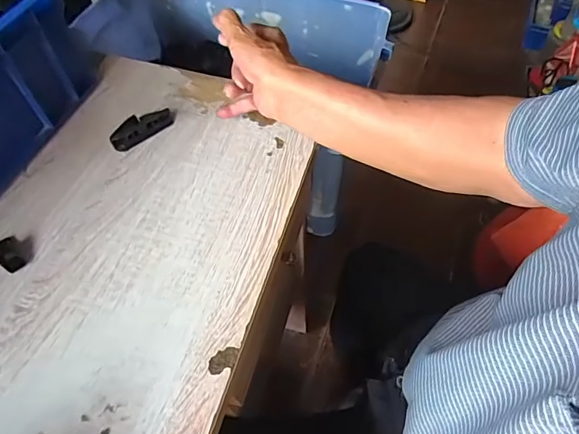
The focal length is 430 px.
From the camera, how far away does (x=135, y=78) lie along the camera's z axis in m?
0.573

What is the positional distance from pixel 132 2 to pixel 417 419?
0.854 meters

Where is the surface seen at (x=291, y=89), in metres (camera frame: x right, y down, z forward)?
(0.004, -0.123, 0.414)

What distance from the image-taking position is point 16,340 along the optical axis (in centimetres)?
39.8

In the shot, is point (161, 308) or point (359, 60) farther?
point (359, 60)

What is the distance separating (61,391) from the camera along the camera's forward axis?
371 mm

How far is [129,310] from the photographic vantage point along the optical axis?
1.339ft

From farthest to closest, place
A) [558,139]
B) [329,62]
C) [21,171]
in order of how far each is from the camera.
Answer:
[329,62] → [21,171] → [558,139]

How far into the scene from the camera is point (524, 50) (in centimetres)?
172.2

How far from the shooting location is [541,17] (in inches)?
69.52

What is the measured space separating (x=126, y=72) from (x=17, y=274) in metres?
0.284

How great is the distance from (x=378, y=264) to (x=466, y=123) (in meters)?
0.508

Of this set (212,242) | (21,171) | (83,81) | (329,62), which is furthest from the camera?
(329,62)

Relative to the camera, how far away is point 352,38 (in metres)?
0.834

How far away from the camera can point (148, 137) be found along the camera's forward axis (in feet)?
1.705

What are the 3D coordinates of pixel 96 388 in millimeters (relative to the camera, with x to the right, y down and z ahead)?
(-153, 138, 372)

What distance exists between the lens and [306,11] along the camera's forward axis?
815 millimetres

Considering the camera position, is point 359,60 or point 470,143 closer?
point 470,143

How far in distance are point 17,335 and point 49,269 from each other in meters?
0.061

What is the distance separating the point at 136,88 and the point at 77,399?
14.36 inches

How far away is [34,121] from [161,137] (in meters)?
0.129

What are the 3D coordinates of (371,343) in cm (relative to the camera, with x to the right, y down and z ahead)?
(16.0, 24.4, 81.8)
